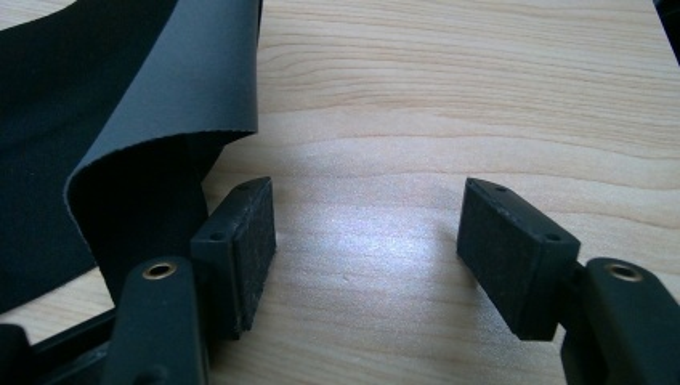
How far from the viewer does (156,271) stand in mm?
64

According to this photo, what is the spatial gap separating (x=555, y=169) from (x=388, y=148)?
61 millimetres

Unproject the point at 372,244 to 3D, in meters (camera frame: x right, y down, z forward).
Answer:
(0.011, 0.017, 0.112)

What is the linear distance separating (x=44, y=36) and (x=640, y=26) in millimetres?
271

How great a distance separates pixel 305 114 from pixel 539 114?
0.302ft

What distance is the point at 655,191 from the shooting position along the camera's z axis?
122 millimetres

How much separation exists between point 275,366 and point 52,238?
8.3 centimetres

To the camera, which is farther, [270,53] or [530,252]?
[270,53]

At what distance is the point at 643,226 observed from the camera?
0.380 ft

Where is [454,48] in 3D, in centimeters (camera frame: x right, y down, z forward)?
(5.1, -6.3, 15.3)

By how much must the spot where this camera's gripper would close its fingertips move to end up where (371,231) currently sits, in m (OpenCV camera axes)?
(0.002, 0.006, 0.001)

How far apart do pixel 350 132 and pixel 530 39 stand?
9.8 cm

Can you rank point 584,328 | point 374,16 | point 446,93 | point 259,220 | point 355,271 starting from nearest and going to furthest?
1. point 584,328
2. point 259,220
3. point 355,271
4. point 446,93
5. point 374,16

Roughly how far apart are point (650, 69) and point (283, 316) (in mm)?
181

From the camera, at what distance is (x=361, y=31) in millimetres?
158

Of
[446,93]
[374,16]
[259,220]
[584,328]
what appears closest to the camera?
[584,328]

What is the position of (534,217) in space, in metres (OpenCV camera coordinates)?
(0.041, 0.005, 0.073)

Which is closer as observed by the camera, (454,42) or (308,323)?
(308,323)

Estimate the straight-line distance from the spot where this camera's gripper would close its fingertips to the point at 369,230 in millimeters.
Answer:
6

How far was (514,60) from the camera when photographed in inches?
5.91

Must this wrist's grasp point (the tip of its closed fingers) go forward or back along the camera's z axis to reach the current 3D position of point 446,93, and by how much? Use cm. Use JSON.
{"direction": "forward", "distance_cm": 2.8}

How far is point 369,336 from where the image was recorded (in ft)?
0.327

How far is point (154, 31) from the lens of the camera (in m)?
0.154

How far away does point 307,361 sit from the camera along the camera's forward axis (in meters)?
0.096

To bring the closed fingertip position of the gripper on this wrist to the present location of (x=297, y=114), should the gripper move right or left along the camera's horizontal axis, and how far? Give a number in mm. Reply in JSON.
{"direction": "left", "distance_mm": 25}

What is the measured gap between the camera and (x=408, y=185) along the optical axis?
0.399 ft

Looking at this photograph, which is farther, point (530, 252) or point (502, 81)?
point (502, 81)
